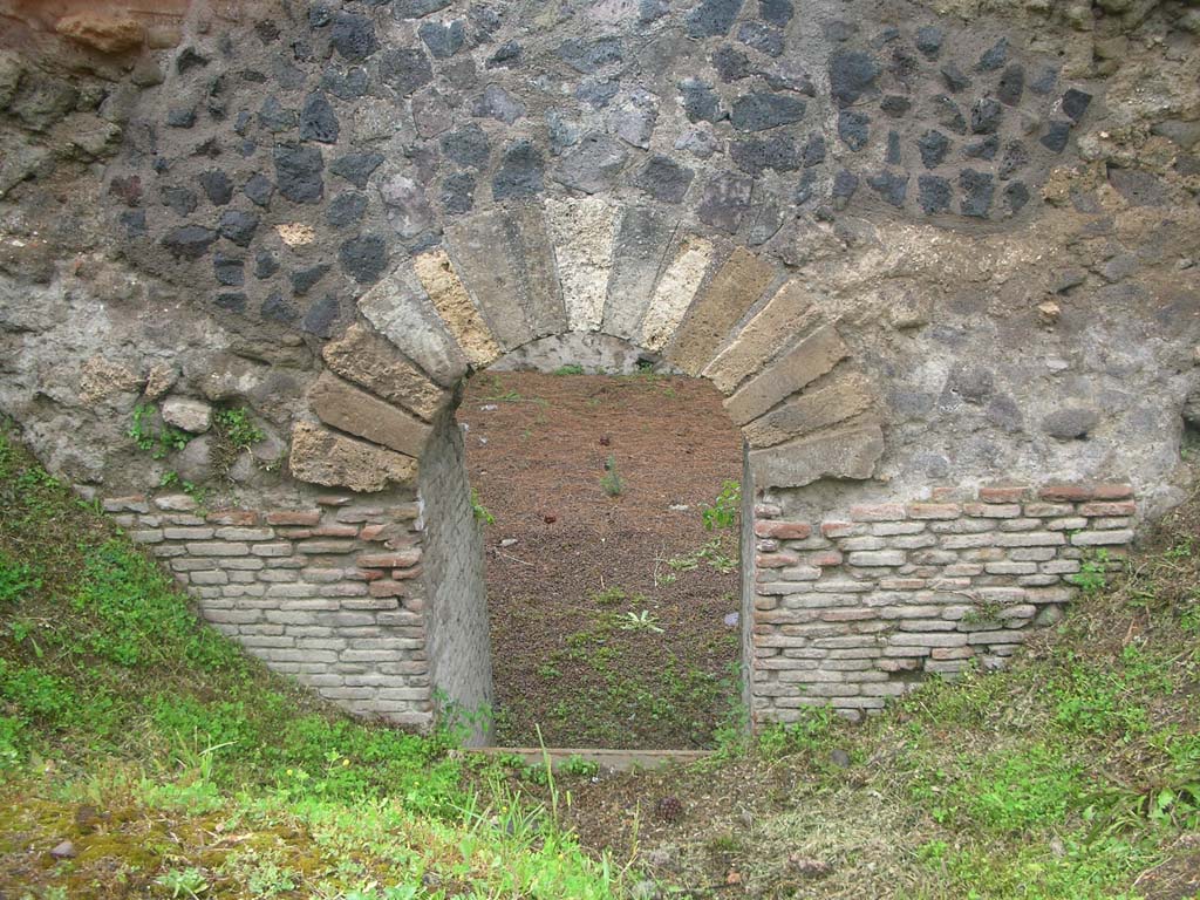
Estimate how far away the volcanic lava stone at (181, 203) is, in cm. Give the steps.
Edges: (162, 201), (197, 201)
Real size ≈ 13.6 cm
Size in pixels = 197 - 162 = 35 px
Focal length ≈ 1210 px
Depth = focal length · real size / size in pixels = 1210 · 13.6 / 35 = 470.2 cm
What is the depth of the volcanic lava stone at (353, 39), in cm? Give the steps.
Edges: (352, 13), (352, 60)
Real size ≈ 18.1 cm
Size in pixels = 60 - 13 = 47 px
Depth = focal length · real size / size in pixels = 1210 · 18.1 / 47 = 466.0 cm
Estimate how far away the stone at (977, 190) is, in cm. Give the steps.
Edges: (977, 171), (977, 218)
Real size ≈ 18.1 cm
Size in pixels = 218 - 171 = 47 px
Depth = focal length · real size / size in pixels = 1210 · 18.1 / 47 = 466.0 cm
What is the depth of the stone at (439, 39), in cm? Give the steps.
Edges: (418, 33), (465, 33)
Real size ≈ 17.9 cm
Size in pixels = 465 - 418 = 47 px
Depth = focal length · real size / size in pixels = 1210 · 17.9 / 47 = 460.8 cm
